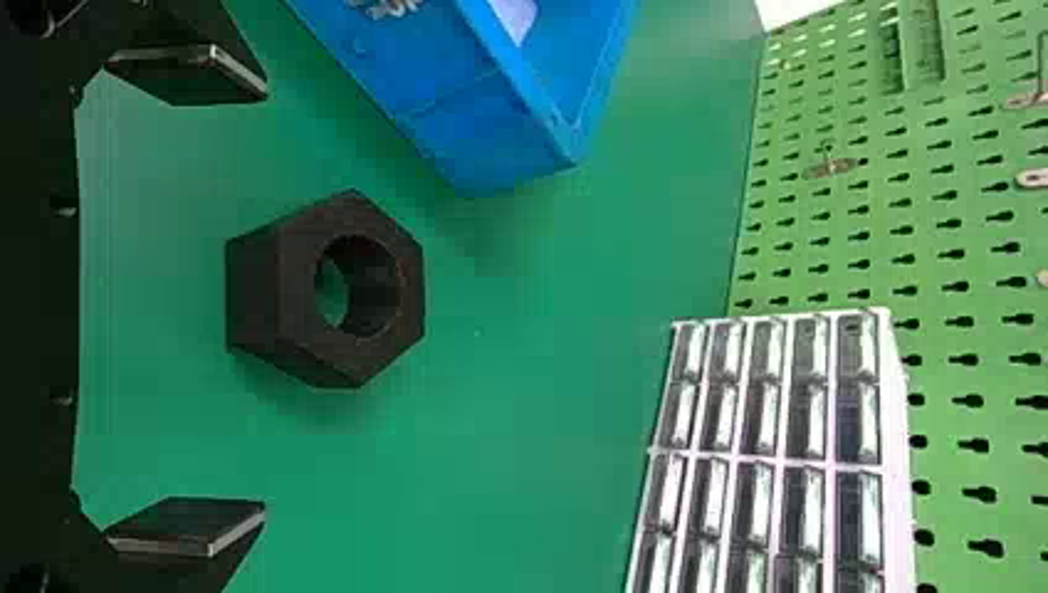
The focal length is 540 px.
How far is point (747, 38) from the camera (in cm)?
102.6
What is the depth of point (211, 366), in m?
0.247
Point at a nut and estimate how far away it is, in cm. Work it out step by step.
Location: (339, 231)
Endpoints: (228, 289), (423, 289)
Apparent size = 423 − 228 = 195 px
Actual size ≈ 9.3 cm
Depth = focal length × actual size / apparent size = 540 × 9.3 / 195 = 25.8 cm
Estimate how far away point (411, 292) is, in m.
0.283
